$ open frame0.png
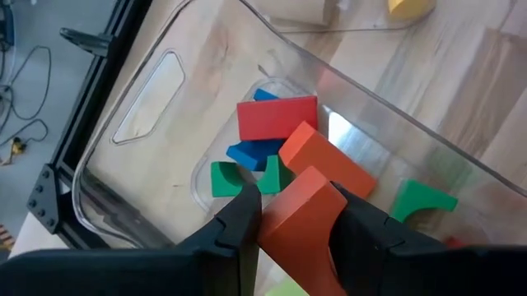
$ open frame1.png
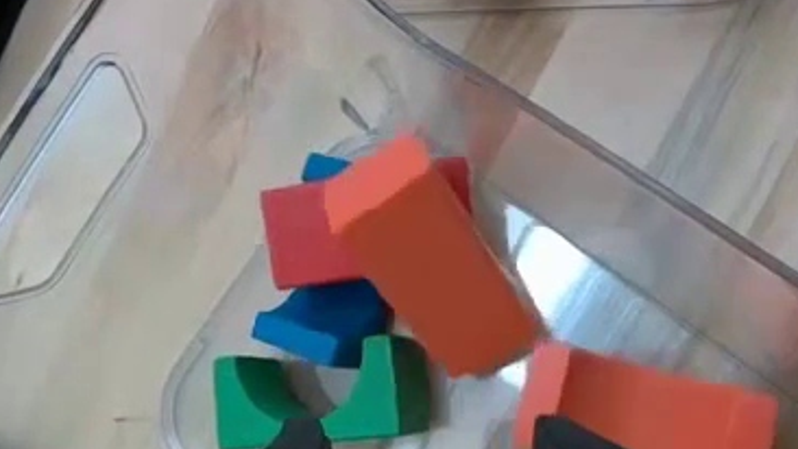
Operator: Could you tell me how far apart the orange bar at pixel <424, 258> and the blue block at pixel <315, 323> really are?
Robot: A straight line from the orange bar at pixel <424, 258> to the blue block at pixel <315, 323> would be 1.6 inches long.
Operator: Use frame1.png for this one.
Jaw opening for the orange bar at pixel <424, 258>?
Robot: For the orange bar at pixel <424, 258>, the width is 1.2 inches.
